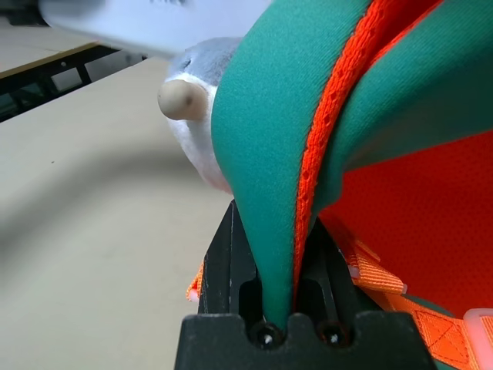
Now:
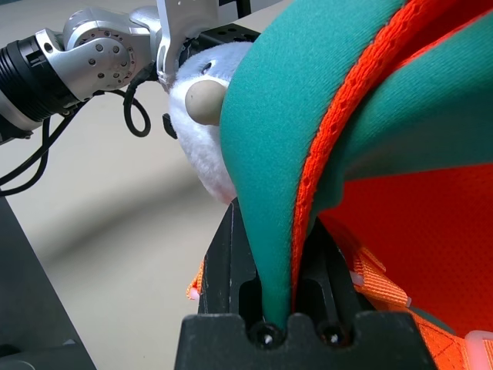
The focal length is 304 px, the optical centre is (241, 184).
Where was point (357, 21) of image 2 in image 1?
moved
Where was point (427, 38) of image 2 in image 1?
on the gripper
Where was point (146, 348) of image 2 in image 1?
out of view
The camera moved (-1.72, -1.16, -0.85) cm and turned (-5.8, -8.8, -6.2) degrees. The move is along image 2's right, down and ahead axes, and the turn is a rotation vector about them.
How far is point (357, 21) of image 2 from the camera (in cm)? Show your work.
In image 1: it moved, so can't triangulate
Depth ≈ 6.1 cm
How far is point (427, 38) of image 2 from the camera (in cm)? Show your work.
In image 1: it moves with the camera, so can't triangulate
Depth ≈ 6.1 cm
